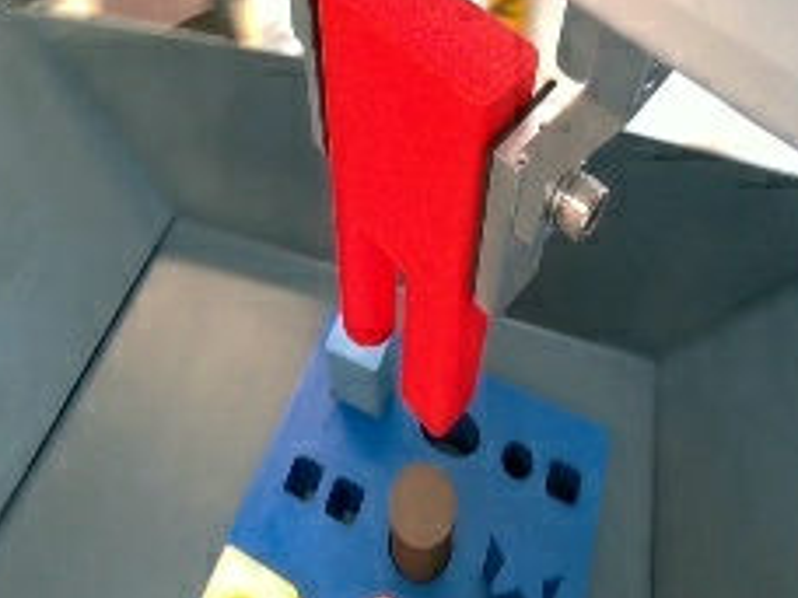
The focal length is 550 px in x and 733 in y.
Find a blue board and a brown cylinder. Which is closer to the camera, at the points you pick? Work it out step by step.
Blue board: pixel (313, 512), depth ≈ 37.7 cm
Brown cylinder: pixel (421, 501), depth ≈ 32.6 cm
Comparison: 32.6 < 37.7
Closer to the camera: brown cylinder
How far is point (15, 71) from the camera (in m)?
0.50
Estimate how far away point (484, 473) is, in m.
0.39
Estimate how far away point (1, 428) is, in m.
0.44
